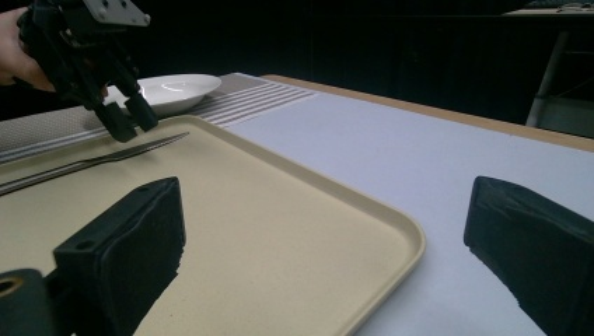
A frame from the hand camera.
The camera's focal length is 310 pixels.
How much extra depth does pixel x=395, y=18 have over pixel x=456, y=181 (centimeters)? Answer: Looks like 84.7 cm.
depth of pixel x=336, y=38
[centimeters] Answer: 125.7 cm or so.
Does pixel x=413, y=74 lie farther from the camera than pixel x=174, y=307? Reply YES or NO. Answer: YES
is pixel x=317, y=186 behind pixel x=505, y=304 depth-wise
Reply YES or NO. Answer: YES
